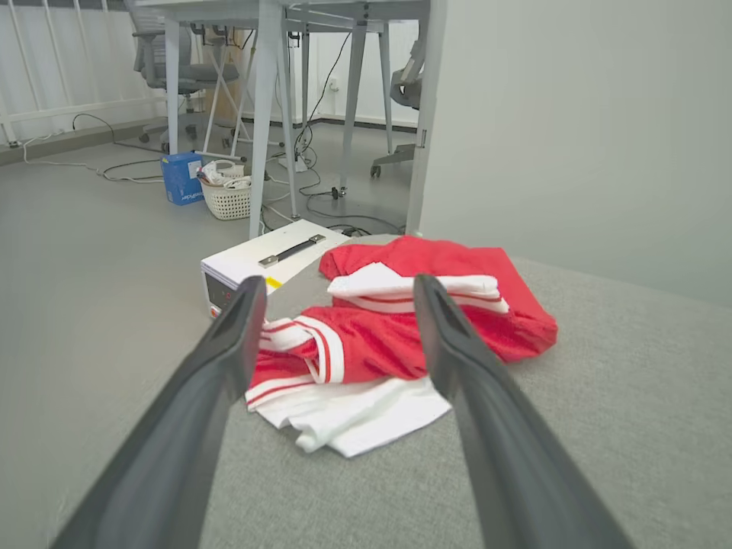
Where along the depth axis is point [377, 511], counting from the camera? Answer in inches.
8.6 inches

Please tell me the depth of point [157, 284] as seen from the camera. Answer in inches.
41.0 inches

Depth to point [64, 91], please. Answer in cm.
209.6 centimetres

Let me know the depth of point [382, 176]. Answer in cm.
195.2 centimetres

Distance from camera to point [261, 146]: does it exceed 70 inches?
no

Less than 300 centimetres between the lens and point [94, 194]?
yes

